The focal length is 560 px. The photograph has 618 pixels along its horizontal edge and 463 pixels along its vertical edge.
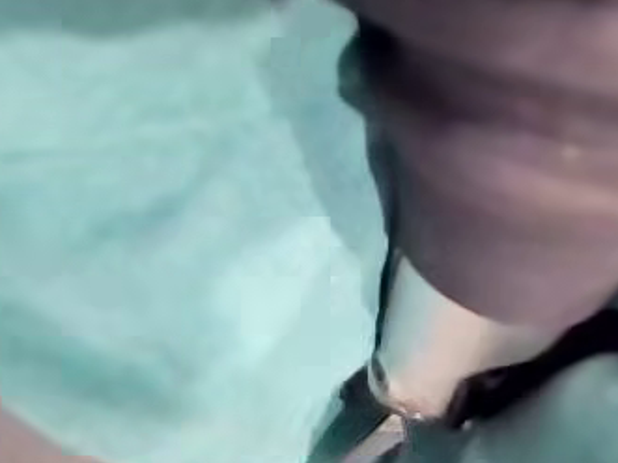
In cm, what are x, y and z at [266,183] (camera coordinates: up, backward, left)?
(0.7, -8.5, 0.7)

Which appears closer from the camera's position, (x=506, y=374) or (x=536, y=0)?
(x=536, y=0)

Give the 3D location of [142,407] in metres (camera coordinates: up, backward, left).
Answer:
(-0.030, -0.100, 0.029)

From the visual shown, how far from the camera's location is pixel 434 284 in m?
0.074

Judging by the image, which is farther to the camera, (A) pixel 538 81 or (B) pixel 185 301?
(B) pixel 185 301

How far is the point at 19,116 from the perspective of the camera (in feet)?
0.259

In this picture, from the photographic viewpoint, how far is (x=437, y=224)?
0.221ft

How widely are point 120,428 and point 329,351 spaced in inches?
1.55

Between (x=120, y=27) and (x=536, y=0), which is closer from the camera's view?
(x=536, y=0)

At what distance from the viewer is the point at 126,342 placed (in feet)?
0.315

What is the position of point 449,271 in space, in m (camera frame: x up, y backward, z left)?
(-0.005, -0.071, -0.018)

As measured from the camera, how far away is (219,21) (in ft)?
0.253

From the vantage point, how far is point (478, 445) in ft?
0.273

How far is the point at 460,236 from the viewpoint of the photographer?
0.218 ft

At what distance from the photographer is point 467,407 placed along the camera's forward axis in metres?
0.085

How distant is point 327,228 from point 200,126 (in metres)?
0.025

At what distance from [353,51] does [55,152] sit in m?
0.047

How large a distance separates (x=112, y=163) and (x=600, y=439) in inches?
2.98

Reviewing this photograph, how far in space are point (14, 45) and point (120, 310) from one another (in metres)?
0.043

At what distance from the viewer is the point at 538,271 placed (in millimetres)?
66
